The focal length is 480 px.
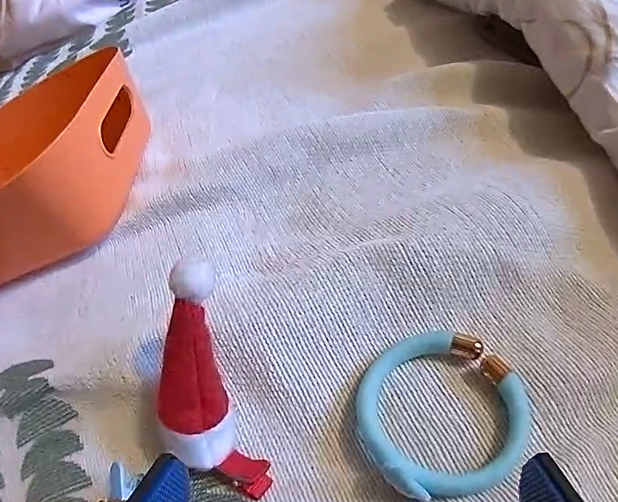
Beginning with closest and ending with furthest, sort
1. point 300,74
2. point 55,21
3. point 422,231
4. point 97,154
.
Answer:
point 422,231, point 97,154, point 300,74, point 55,21

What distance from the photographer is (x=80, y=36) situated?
578 millimetres

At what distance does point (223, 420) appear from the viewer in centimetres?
15.3

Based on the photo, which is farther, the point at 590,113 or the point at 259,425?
the point at 590,113

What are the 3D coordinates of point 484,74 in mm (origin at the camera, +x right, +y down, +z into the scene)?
(106, -115, 274)

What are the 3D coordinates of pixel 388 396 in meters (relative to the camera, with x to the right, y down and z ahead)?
(0.029, 0.052, 0.166)

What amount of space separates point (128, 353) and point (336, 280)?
0.294ft

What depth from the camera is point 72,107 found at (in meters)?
0.32

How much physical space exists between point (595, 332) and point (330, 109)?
0.20 metres

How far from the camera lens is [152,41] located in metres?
0.48

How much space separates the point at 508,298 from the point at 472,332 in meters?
0.02

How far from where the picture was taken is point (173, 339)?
0.14 m

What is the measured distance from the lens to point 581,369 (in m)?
0.15

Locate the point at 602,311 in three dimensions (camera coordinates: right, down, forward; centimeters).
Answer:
(11.6, 2.0, 16.5)

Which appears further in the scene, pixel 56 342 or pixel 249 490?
pixel 56 342

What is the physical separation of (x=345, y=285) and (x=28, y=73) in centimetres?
60.1

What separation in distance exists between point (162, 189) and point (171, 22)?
321 millimetres

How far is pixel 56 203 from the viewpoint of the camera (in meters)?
0.22

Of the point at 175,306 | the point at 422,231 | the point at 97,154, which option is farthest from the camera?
the point at 97,154

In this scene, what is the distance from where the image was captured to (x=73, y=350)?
0.655 ft

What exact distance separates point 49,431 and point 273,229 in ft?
0.48

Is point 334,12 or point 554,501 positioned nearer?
point 554,501

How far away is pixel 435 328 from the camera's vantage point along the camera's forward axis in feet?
0.58
